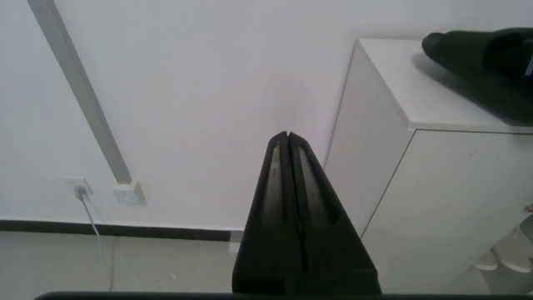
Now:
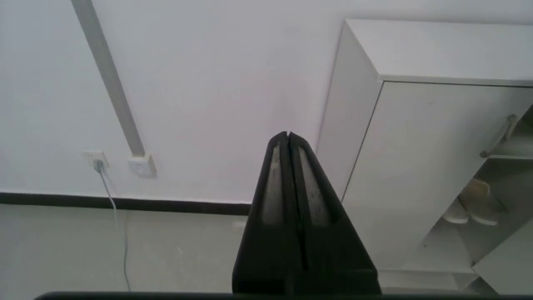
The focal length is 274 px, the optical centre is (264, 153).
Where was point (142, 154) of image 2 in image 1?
[128, 181]
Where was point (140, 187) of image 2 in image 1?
[127, 214]
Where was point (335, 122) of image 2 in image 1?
[344, 154]
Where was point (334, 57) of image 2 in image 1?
[343, 80]
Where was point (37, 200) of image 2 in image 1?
[14, 227]
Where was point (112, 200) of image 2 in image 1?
[95, 226]
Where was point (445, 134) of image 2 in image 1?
[483, 184]
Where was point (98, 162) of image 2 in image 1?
[80, 189]
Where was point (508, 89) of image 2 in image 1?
out of view
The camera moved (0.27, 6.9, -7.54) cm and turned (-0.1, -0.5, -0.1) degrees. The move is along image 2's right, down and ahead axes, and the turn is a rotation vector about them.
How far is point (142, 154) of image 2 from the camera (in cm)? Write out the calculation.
Same point in image 1: (128, 181)
Lens distortion: small
Without the rotation = (128, 181) rotated by (0.1, 0.5, 0.1) degrees = (131, 180)
Shift in y = 180 - 154 = 26 px
Pixels from centre = 180 - 153 = 27 px
Depth = (focal length × move down - pixels from centre × move ahead) / shift = (274 × 6.9 - 27 × (-7.54)) / 26 = (1890.6 - (-203.58)) / 26 = 2094.18 / 26 = 80.5 cm
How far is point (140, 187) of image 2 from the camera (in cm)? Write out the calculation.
Same point in image 1: (127, 214)
Lens distortion: small
Without the rotation = (127, 214) rotated by (0.1, 0.5, 0.1) degrees = (130, 213)
Shift in y = 213 - 187 = 26 px
Pixels from centre = 213 - 153 = 60 px
Depth = (focal length × move down - pixels from centre × move ahead) / shift = (274 × 6.9 - 60 × (-7.54)) / 26 = (1890.6 - (-452.4)) / 26 = 2343 / 26 = 90.1 cm
